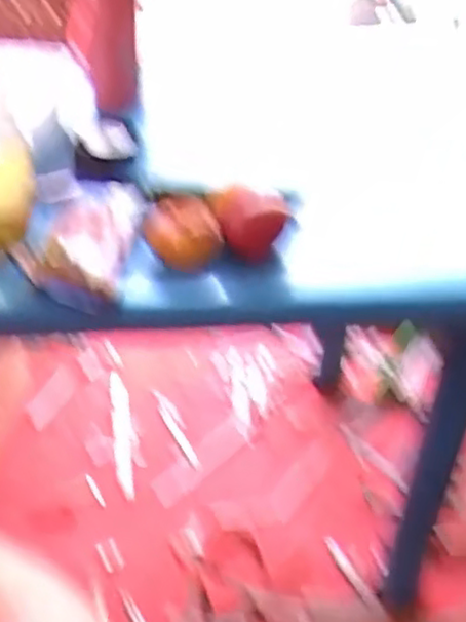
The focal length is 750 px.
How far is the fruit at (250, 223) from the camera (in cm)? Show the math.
Edges: (213, 213), (290, 213)
Actual size ≈ 5.9 cm
Size in the image = 290 - 213 = 77 px
Distance from the camera = focal length · actual size / size in the image = 750 · 5.9 / 77 = 57.5 cm
